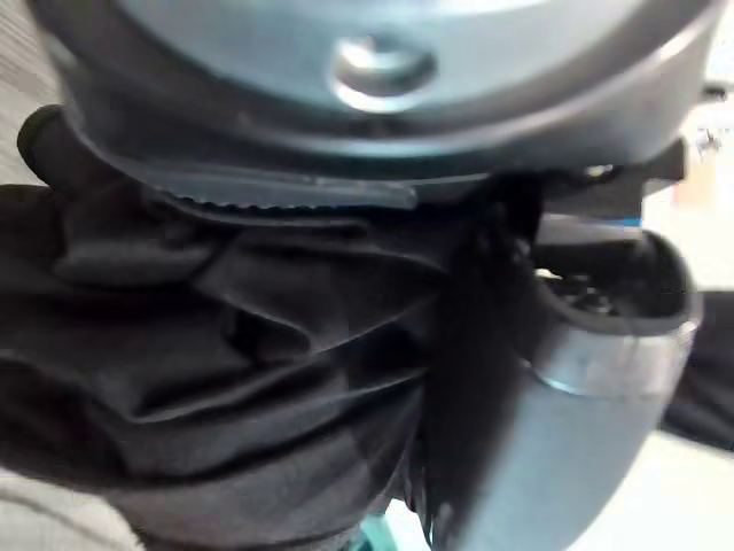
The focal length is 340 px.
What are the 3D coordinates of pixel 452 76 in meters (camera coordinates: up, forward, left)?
(0.029, 0.046, -0.009)

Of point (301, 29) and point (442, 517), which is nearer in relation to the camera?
point (301, 29)

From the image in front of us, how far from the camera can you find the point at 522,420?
2.00 inches

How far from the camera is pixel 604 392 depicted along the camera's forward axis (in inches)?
1.83

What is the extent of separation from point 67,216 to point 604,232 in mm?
97

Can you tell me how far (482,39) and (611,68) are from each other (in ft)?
0.06

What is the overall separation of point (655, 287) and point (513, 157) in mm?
28

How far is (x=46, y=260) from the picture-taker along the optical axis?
0.230 ft

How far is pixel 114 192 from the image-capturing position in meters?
0.07

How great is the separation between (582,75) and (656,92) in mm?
11

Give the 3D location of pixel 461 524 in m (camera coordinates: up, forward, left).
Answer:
(-0.042, 0.064, -0.015)

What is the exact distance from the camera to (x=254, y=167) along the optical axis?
0.181 ft

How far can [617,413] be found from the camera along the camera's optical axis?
1.88 inches

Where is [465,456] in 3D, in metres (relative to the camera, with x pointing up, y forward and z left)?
(-0.029, 0.061, -0.015)

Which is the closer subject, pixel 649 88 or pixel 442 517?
pixel 649 88

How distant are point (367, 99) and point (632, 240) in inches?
1.74

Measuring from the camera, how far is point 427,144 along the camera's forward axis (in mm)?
51

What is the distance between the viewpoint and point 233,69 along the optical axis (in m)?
0.05

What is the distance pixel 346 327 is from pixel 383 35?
0.156 feet

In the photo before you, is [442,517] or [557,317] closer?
[557,317]

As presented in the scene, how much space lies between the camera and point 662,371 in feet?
0.15
